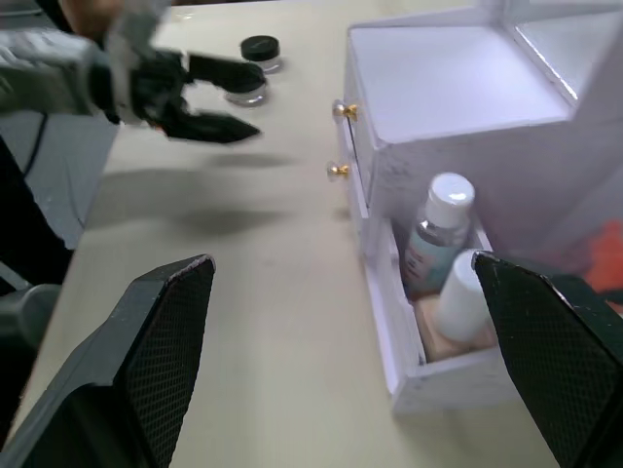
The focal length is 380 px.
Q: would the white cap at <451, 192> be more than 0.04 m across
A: no
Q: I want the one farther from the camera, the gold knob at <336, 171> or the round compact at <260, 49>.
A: the round compact
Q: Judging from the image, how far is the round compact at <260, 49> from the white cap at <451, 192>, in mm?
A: 381 mm
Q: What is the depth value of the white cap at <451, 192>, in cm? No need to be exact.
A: 19 cm
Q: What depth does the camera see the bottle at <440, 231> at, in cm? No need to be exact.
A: 20 cm
